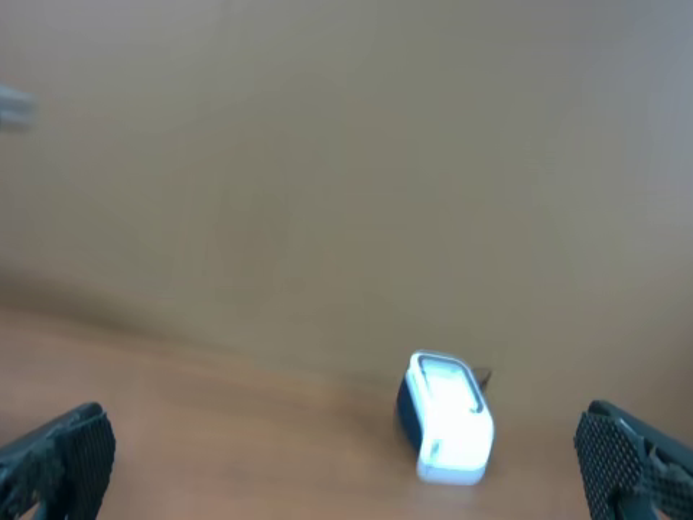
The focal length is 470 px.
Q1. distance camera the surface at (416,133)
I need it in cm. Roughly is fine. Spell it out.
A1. Sixty centimetres

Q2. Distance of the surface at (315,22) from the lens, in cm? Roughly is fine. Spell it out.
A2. Fifty-five centimetres

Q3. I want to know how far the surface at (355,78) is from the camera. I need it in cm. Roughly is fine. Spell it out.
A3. Fifty-seven centimetres

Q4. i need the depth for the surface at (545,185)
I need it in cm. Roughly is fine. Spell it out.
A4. Sixty-three centimetres

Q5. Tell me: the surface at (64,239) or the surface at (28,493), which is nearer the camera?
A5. The surface at (28,493)

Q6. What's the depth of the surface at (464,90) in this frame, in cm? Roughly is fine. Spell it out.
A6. Fifty-nine centimetres

